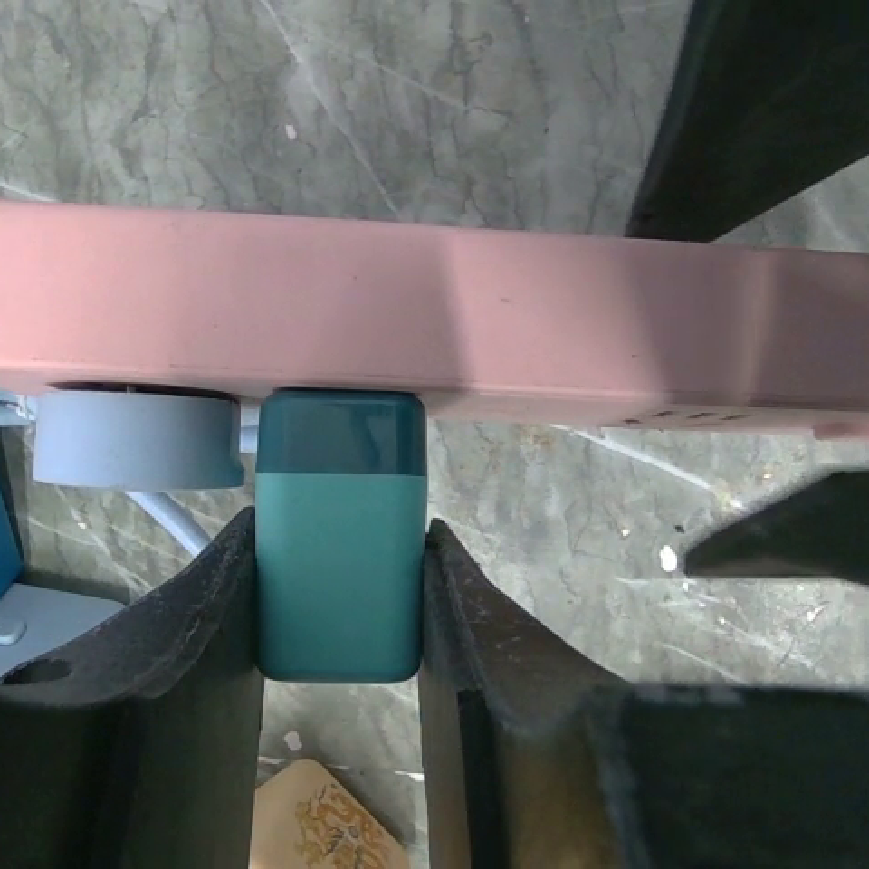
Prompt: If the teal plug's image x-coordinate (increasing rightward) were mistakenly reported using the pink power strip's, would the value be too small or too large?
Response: Too large

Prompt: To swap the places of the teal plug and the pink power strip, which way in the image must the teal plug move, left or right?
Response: Right

